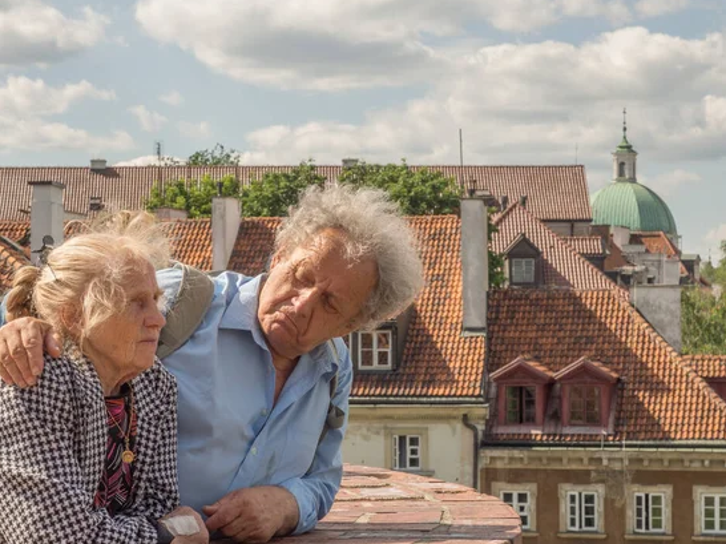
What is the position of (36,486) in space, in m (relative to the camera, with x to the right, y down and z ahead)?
(-0.73, 0.48, 3.42)

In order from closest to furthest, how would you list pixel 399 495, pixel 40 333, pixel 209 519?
pixel 40 333 → pixel 209 519 → pixel 399 495

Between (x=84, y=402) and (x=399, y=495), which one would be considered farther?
(x=399, y=495)

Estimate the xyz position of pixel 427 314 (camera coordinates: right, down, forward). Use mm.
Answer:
(1382, 912, 32873)

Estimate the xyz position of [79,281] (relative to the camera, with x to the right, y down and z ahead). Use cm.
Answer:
(-68, 2, 368)

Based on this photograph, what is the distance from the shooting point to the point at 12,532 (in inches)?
135

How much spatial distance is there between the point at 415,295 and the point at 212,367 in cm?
69

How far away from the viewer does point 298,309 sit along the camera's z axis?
451 centimetres

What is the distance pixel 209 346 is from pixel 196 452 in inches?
12.2

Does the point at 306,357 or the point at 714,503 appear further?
the point at 714,503

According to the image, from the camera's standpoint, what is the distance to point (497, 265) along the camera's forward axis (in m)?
44.7

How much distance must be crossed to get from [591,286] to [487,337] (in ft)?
88.8

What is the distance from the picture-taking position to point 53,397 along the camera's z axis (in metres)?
3.51

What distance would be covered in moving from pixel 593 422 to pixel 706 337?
22323mm

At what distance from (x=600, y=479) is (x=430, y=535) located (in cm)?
2691

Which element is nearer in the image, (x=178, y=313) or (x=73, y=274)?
(x=73, y=274)

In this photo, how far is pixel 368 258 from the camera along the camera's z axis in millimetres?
4512

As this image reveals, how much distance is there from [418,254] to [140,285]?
1.24m

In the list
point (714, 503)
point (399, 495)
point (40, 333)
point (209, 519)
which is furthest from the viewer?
point (714, 503)

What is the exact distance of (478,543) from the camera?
13.5 feet

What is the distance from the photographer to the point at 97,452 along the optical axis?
366 centimetres

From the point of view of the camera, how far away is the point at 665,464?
3038 cm

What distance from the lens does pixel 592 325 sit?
3312 centimetres
